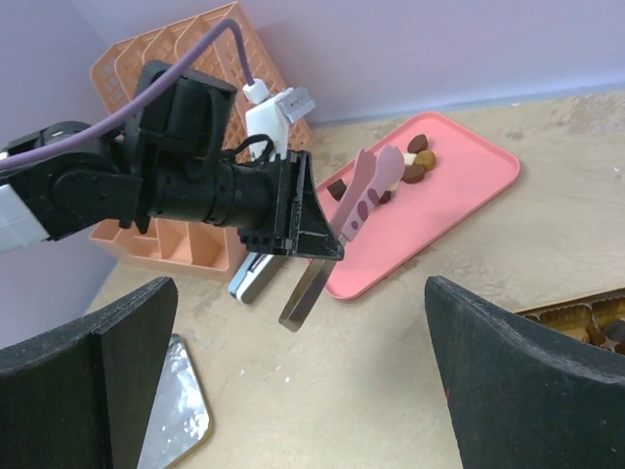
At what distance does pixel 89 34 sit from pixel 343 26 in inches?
20.78

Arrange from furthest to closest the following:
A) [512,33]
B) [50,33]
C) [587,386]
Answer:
[50,33]
[512,33]
[587,386]

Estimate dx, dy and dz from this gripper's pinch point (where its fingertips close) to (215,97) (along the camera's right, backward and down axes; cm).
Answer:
(-6.5, -15.3, -11.6)

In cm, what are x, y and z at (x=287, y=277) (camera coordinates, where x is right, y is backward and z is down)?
(-3.7, -62.1, 6.4)

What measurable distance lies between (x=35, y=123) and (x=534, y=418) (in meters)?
0.899

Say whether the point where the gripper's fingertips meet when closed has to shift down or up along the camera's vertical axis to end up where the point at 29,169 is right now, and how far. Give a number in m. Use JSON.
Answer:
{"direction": "up", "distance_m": 0.059}

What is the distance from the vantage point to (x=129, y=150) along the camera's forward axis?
11.74 inches

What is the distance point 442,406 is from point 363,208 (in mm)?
225

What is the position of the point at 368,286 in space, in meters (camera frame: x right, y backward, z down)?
(0.072, -0.545, 0.067)

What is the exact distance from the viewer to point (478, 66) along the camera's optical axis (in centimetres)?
64.3

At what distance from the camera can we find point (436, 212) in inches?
22.57

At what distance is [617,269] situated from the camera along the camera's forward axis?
0.434 metres

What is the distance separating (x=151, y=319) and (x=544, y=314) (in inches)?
14.72

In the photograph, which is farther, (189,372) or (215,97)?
(189,372)

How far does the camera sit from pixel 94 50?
0.844m

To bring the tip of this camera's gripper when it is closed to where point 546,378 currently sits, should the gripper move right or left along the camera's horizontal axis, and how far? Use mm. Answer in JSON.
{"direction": "right", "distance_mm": 46}

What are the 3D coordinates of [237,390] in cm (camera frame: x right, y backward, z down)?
(-9.7, -54.4, 20.2)

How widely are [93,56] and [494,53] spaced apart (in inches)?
29.37

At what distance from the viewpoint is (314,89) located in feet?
2.557

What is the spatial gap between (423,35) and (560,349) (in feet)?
2.115

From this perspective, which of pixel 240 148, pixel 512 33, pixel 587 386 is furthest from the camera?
pixel 512 33

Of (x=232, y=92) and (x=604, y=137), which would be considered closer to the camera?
(x=232, y=92)

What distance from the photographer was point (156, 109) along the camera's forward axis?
0.292m

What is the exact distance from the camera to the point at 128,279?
79.4 cm

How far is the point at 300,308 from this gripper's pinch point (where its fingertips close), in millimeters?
312

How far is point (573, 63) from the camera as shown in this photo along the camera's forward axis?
59.3 centimetres

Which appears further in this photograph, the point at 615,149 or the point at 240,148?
the point at 615,149
